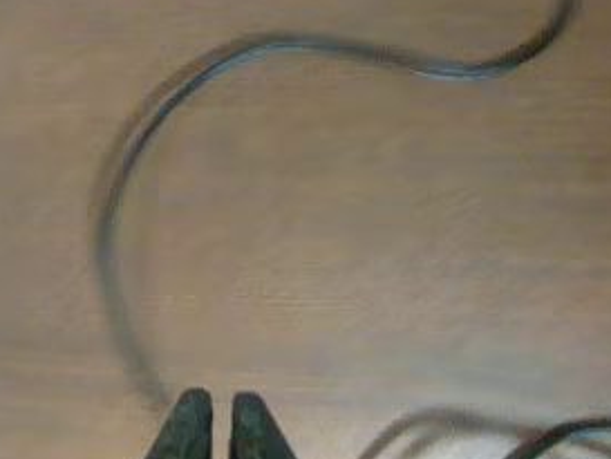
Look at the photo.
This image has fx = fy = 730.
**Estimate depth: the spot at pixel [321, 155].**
0.436 m

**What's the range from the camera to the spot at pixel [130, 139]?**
0.428 m

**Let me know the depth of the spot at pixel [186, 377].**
0.425 m

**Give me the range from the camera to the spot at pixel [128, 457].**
0.421 m

